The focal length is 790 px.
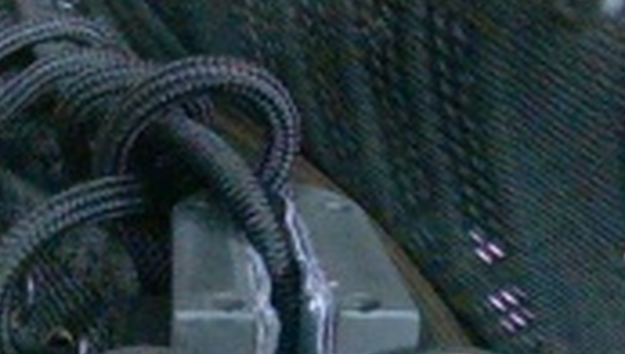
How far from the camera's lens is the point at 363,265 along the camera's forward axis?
3.70 inches

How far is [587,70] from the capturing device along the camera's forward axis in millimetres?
111

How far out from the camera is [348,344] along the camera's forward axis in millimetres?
84

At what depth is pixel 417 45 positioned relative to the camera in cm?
13.7

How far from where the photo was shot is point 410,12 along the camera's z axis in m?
0.144

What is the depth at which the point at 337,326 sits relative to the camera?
0.084 meters
